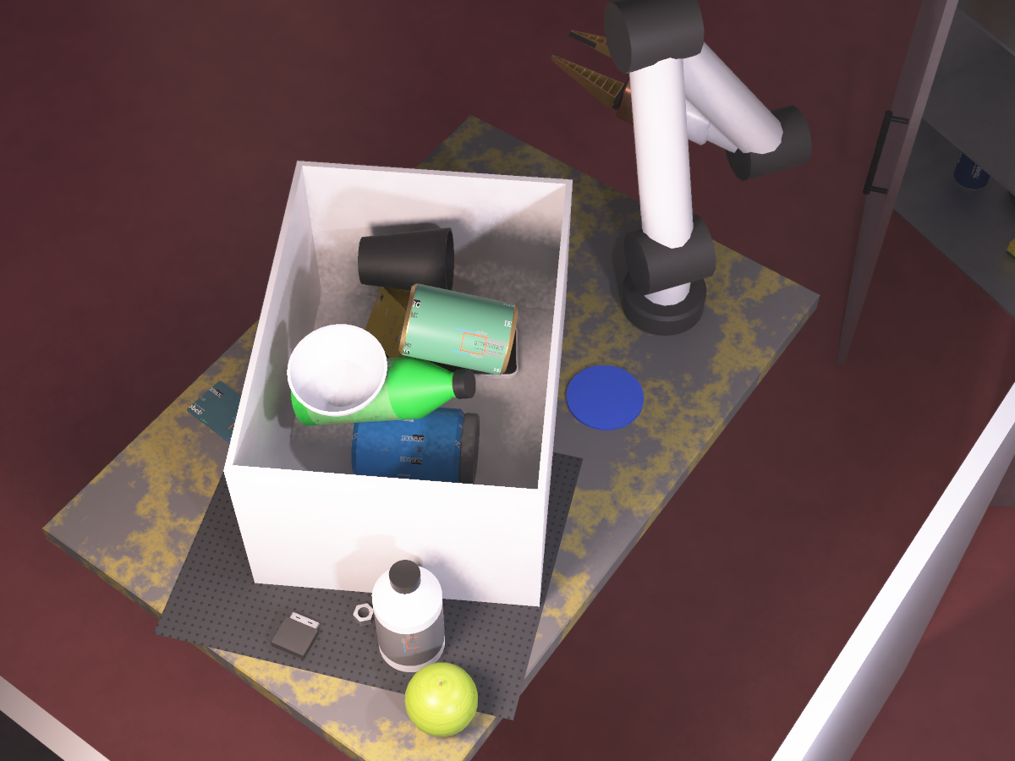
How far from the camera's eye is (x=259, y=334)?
1.50 m

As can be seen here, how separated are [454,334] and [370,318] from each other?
241 mm

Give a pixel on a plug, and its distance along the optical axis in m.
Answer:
(296, 635), 1.537 m

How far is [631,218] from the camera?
6.183 feet

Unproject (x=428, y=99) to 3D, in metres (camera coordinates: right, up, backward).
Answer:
(-0.159, 0.566, -3.034)

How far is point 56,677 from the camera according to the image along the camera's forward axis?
2.30m

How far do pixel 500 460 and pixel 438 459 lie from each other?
104 millimetres

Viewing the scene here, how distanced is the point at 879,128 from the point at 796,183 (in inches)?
9.24

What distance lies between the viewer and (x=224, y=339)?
2.68 metres

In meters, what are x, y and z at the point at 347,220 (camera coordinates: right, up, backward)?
(-0.181, 0.181, -1.699)

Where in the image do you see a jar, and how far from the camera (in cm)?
(419, 447), 158.8 cm

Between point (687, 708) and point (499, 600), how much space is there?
2.638 ft

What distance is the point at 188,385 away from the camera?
103.07 inches

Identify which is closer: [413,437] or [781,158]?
[413,437]

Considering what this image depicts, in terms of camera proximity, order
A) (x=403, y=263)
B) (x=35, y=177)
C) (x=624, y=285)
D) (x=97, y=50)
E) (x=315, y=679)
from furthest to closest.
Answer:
(x=97, y=50), (x=35, y=177), (x=624, y=285), (x=403, y=263), (x=315, y=679)

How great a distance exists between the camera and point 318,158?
2.94 meters

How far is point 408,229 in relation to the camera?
1702 mm

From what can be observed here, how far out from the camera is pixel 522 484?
1651 millimetres

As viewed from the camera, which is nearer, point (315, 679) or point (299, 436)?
point (315, 679)
